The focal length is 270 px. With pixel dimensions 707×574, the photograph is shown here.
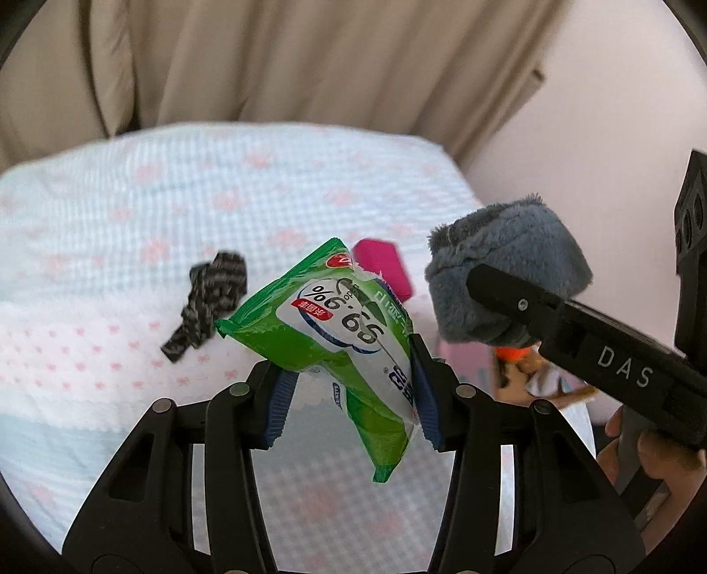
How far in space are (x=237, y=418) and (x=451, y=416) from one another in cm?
6.0

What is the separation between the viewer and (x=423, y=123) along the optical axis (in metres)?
0.776

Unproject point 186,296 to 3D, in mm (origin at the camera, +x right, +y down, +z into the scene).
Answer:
(-219, 28, 306)

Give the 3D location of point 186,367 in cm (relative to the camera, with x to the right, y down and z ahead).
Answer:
(-19.8, 10.9, 26.3)

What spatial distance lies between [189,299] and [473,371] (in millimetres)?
362

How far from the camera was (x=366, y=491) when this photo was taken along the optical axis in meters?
0.255

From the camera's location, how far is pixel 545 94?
1.790ft

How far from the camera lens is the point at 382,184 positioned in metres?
0.550

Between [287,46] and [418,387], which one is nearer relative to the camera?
[418,387]

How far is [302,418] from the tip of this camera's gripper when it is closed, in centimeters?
21.4

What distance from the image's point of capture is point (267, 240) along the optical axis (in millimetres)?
396

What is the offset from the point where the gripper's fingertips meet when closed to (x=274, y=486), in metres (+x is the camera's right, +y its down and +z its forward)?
(-0.089, 0.202, 0.096)

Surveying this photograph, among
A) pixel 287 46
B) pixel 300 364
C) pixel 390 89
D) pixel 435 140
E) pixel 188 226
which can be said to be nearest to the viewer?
pixel 300 364

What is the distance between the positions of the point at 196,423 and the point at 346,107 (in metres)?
0.761

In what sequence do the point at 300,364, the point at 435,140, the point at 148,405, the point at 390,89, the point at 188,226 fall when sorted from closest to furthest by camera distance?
the point at 300,364, the point at 148,405, the point at 188,226, the point at 390,89, the point at 435,140

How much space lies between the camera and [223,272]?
1.012ft

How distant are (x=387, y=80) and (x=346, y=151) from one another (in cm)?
29.1

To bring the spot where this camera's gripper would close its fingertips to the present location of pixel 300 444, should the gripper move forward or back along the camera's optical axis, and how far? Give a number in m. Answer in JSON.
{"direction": "forward", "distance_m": 0.136}

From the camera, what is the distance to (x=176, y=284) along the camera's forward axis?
0.308 m

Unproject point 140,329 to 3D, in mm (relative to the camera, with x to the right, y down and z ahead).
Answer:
(-266, 68, 257)

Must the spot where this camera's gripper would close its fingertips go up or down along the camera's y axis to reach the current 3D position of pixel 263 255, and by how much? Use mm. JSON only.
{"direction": "up", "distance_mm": 63}

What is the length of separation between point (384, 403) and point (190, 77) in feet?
2.189

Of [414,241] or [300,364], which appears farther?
[414,241]

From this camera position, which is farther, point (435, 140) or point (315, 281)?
point (435, 140)

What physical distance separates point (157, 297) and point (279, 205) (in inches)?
9.57

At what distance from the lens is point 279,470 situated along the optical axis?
0.240m

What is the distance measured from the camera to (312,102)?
0.606 meters
